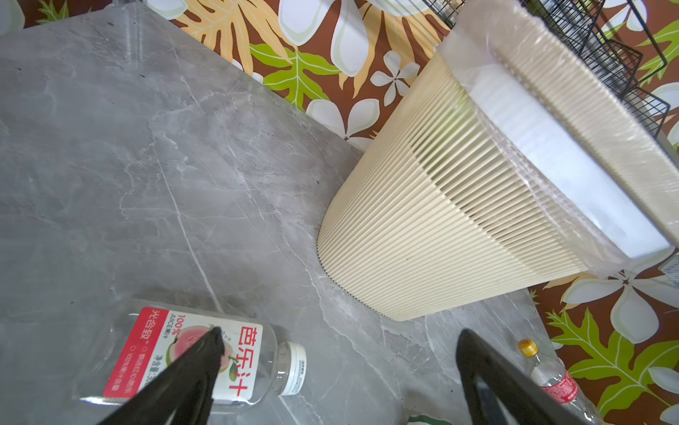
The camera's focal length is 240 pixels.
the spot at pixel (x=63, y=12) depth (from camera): 14.0 inches
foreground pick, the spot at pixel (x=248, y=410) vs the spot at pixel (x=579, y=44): the spot at pixel (x=248, y=410)
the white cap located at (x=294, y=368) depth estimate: 8.3 inches
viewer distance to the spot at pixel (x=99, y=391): 6.8 inches
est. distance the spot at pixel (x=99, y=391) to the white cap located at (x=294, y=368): 5.6 inches
